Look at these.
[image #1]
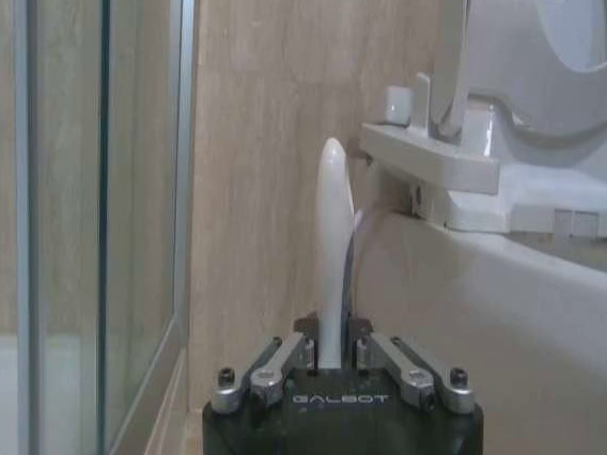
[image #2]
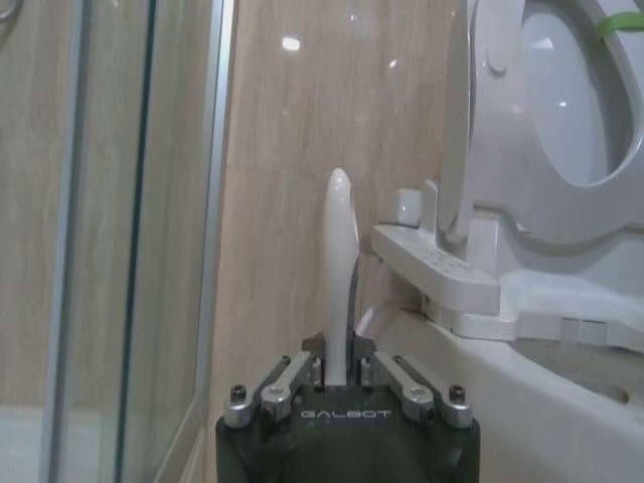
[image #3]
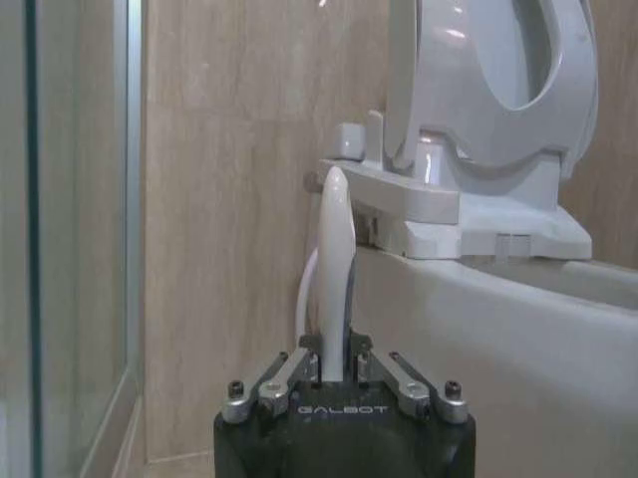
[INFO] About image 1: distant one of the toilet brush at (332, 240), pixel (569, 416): pixel (569, 416)
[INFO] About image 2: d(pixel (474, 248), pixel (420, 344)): 14.1 cm
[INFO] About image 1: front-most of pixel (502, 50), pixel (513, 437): pixel (513, 437)
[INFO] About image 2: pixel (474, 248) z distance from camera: 50.4 cm
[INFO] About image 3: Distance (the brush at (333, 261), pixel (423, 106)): 38.3 cm
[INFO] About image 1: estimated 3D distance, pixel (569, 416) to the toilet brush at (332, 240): 27.2 cm
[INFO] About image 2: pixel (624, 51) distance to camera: 54.0 cm
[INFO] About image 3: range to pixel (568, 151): 59.1 cm
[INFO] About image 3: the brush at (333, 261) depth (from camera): 16.3 cm
